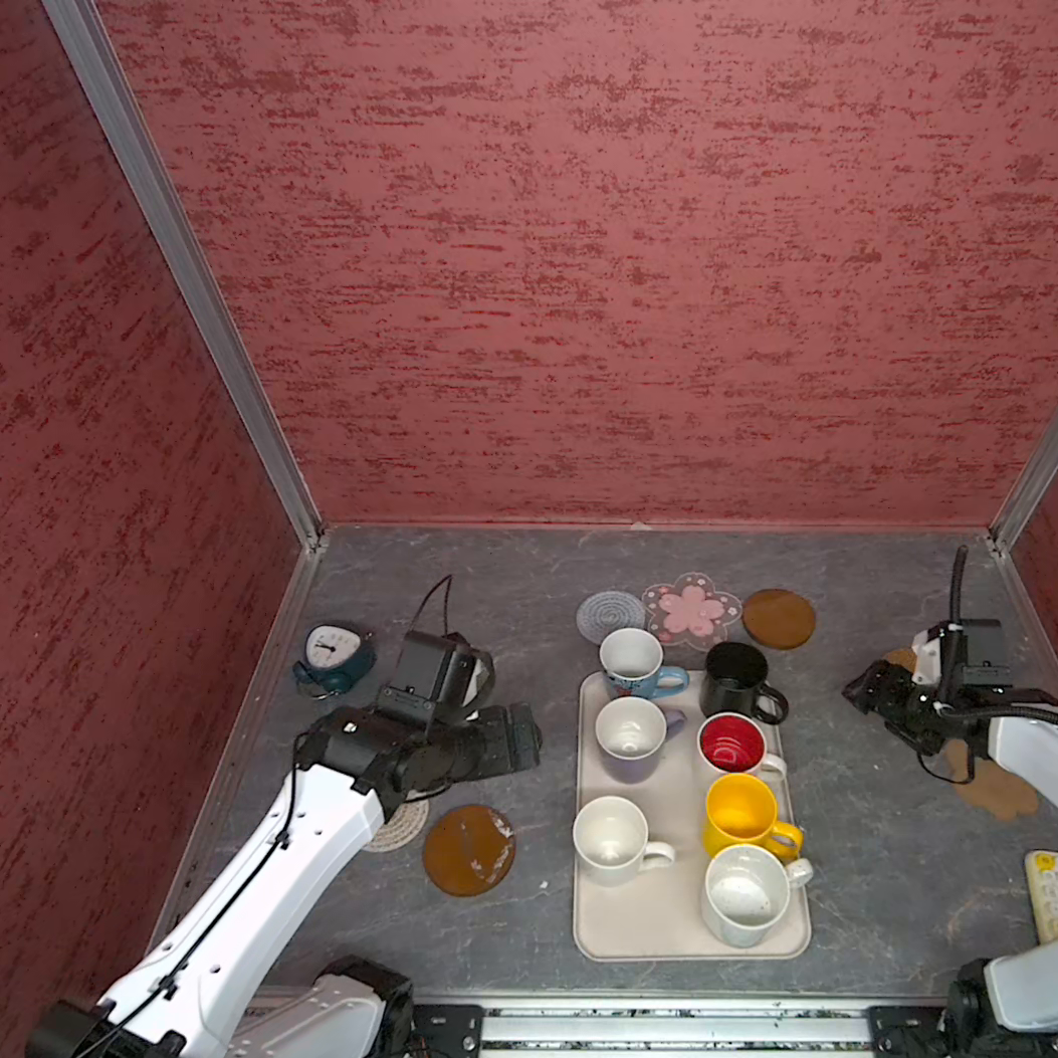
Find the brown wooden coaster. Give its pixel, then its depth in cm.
(780, 619), 111.7 cm
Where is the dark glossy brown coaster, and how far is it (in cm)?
(469, 850), 88.8 cm
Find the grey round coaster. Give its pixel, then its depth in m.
(600, 614), 1.119 m
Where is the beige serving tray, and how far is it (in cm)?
(683, 856), 80.6 cm
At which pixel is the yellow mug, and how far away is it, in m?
(739, 810), 0.895 m
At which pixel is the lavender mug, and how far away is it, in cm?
(631, 732), 97.0 cm
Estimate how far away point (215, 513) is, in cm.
100.3
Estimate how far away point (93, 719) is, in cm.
77.1
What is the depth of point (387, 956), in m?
0.818
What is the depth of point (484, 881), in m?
0.864
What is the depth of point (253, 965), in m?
0.443
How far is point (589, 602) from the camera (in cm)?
113.8
